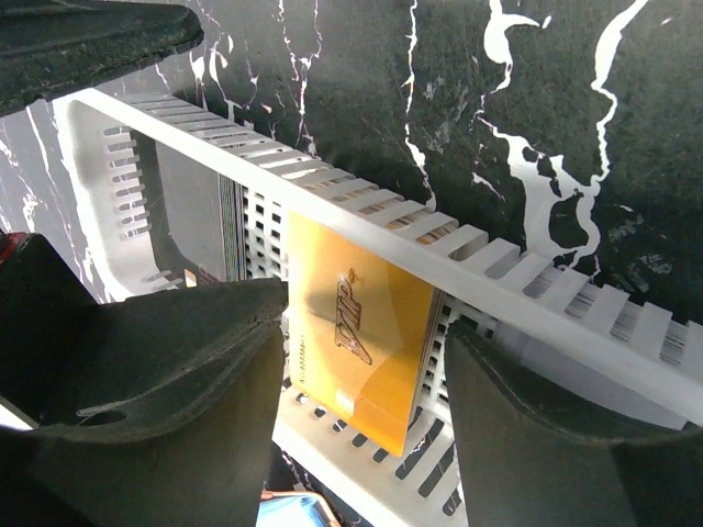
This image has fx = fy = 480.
> Using depth, how far is the spot at pixel (x=97, y=183) from the spot at pixel (x=476, y=323)?
A: 17.6cm B: 38.1cm C: 8.1cm
A
> i need the depth for the spot at pixel (x=476, y=323)
A: 6.8cm B: 14.7cm
B
> Camera-to-spot at pixel (x=47, y=99) range?
A: 20.9cm B: 9.7cm
B
> Give me the range from the camera to the spot at pixel (x=10, y=393).
A: 7.5cm B: 10.6cm C: 5.4cm D: 14.9cm
D
> Estimate depth: the spot at pixel (x=247, y=38).
A: 28.8cm B: 16.8cm C: 84.4cm D: 49.3cm
B
> Please tell me the depth of the spot at pixel (x=558, y=360) as seen from the camera.
A: 11.0cm B: 16.4cm
A
> Please tell me the depth of the spot at pixel (x=97, y=183) as seen from the camera.
A: 21.6cm B: 39.9cm C: 11.7cm
A
